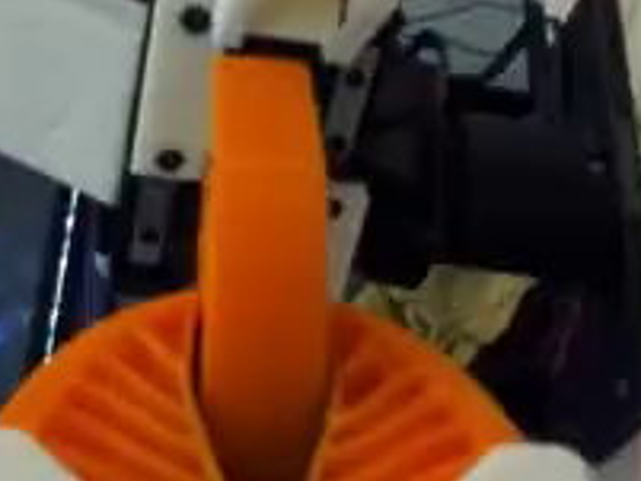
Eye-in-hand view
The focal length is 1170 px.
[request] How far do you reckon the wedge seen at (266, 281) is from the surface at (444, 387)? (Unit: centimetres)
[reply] 3.0cm or so.
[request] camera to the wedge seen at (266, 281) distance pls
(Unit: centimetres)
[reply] Depth: 16.9cm.
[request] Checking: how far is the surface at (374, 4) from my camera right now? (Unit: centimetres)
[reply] Roughly 25.2cm from the viewpoint.
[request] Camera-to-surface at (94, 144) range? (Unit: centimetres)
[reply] Its depth is about 33.3cm.
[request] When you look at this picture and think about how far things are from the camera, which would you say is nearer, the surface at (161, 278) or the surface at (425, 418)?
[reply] Pretty sure it's the surface at (425, 418).
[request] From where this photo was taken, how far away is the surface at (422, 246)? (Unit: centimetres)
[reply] About 44.2cm.
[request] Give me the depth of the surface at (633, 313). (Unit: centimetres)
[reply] Roughly 43.4cm from the viewpoint.
